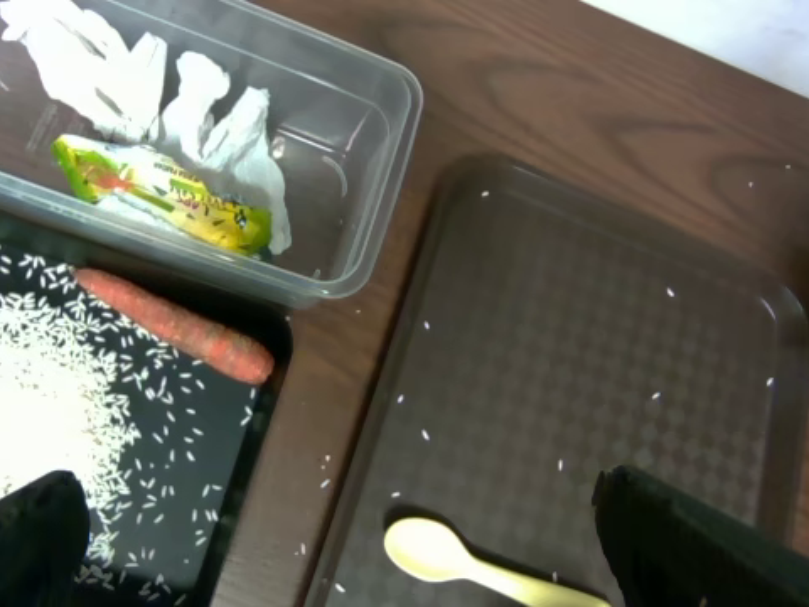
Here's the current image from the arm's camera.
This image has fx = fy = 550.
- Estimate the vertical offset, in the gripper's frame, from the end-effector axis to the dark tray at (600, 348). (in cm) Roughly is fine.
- down 12 cm
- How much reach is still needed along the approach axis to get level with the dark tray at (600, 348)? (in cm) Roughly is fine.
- ~26 cm
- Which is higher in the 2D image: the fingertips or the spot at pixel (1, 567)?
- the fingertips
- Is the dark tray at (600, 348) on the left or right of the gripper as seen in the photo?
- right
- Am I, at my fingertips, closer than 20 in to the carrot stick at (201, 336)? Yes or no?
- yes
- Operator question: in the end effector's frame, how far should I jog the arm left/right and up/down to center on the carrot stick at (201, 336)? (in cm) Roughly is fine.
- left 8 cm and down 8 cm
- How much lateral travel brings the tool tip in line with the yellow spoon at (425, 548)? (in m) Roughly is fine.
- right 0.05 m
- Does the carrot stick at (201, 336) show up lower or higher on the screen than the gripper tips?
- higher
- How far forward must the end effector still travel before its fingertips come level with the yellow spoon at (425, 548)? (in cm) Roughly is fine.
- ~16 cm
